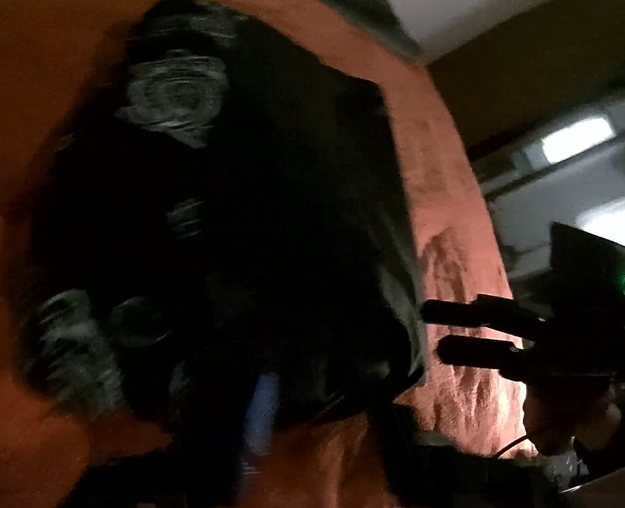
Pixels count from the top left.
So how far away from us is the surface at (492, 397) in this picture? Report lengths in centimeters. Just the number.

41.2

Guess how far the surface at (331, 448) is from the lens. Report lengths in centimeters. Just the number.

20.1

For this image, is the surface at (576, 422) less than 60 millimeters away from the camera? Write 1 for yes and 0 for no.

0

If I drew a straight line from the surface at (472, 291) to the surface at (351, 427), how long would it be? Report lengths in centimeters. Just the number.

34.8

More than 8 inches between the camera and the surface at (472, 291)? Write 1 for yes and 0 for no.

1

